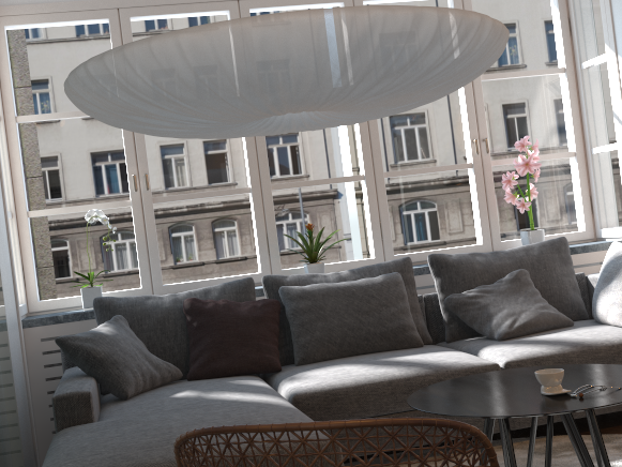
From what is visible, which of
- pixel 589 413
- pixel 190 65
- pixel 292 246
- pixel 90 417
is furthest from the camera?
pixel 292 246

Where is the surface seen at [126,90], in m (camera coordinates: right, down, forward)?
(-0.53, -0.41, 2.73)

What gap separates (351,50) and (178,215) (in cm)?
5863

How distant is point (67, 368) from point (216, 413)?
147 centimetres

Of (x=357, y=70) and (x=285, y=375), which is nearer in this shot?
(x=357, y=70)

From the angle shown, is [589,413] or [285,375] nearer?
[589,413]

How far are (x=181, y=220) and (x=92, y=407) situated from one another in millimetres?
57201

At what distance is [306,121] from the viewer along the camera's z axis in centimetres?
333

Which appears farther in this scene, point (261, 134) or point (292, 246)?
point (292, 246)

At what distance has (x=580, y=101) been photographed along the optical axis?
19.4ft

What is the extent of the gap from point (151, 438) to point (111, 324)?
55.7 inches

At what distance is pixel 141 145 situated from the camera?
5.39 m

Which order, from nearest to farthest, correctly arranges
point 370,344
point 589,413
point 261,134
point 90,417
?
1. point 589,413
2. point 261,134
3. point 90,417
4. point 370,344

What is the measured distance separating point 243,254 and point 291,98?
188ft

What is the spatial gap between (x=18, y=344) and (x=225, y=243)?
55.5m

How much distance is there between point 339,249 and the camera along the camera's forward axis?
58621mm

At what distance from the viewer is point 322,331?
4.68 meters

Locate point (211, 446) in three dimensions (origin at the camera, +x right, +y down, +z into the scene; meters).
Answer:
(-0.20, 0.42, 1.87)

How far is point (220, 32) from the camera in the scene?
97.7 inches

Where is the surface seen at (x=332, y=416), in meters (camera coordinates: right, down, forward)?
(0.09, 0.77, 4.01)

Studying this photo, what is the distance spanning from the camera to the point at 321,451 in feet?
5.75

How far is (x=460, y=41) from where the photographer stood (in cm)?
272

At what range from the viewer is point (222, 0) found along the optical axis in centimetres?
550
